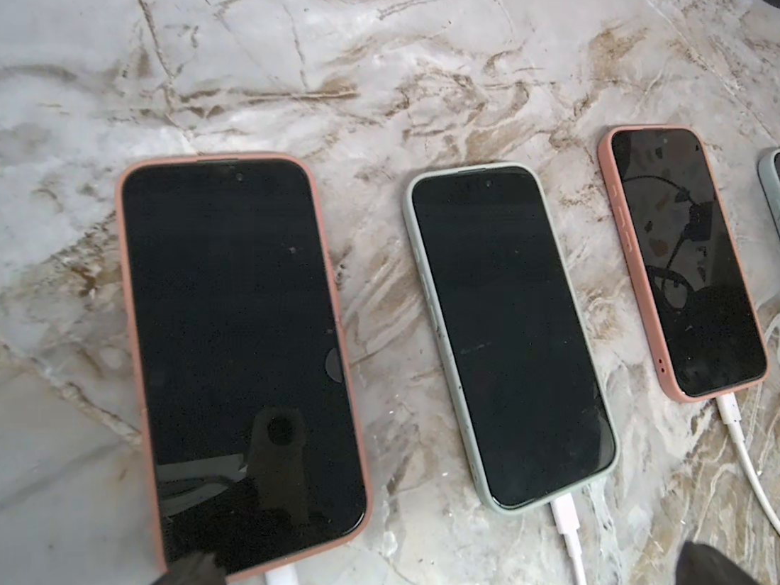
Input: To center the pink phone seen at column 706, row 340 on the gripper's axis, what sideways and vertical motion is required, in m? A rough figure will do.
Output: right 0.14 / down 0.05
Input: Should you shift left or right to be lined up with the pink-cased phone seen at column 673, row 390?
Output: right
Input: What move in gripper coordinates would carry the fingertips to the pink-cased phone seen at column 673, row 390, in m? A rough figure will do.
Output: right 0.12 / down 0.06 / forward 0.14
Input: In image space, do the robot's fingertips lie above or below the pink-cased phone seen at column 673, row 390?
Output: below
